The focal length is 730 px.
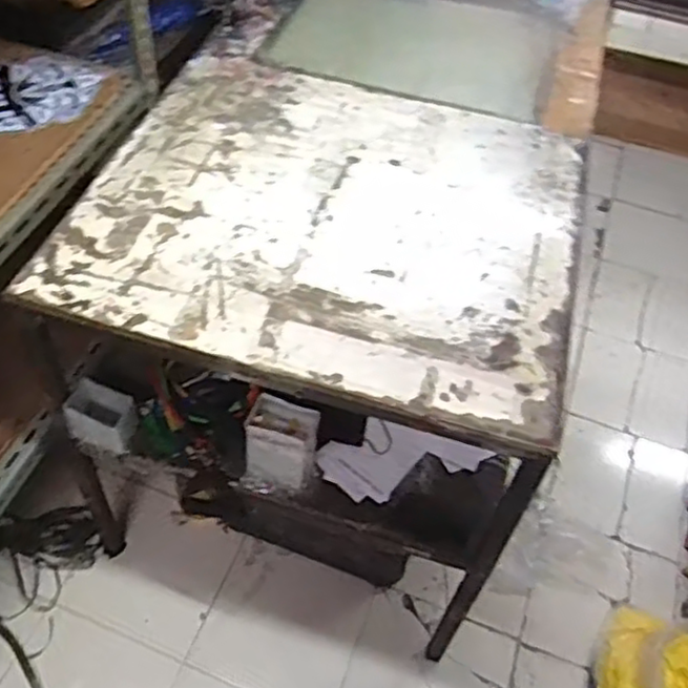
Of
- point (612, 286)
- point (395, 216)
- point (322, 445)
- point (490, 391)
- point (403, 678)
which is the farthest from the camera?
point (612, 286)

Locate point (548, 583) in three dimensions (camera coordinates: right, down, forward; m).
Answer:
(0.438, 0.513, 1.592)

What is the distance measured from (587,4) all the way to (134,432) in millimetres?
1282

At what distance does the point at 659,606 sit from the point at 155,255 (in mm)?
1309

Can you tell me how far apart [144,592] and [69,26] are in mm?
1108

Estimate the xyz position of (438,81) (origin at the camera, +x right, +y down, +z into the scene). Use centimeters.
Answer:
(18.6, -52.1, 144.3)

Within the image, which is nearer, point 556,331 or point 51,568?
point 556,331

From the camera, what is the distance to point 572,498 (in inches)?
67.42

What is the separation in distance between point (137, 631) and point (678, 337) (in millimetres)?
1628

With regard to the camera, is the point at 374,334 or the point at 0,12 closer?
the point at 374,334

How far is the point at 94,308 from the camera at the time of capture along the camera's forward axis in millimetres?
920

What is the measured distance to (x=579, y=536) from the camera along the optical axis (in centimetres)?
158.8

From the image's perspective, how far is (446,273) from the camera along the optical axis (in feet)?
3.31

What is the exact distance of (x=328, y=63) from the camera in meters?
1.51

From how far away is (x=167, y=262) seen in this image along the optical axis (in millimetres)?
982

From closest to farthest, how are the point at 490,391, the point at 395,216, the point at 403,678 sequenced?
the point at 490,391 < the point at 395,216 < the point at 403,678

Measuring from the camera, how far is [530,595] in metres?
1.57

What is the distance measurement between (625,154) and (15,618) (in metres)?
2.29

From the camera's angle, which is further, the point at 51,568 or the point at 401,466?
the point at 51,568

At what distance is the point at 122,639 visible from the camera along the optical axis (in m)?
1.46

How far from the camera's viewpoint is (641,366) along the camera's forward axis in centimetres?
196.0

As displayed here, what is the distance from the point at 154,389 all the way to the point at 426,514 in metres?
0.48

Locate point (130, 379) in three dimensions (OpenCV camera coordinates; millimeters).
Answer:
(-359, 59, 1215)
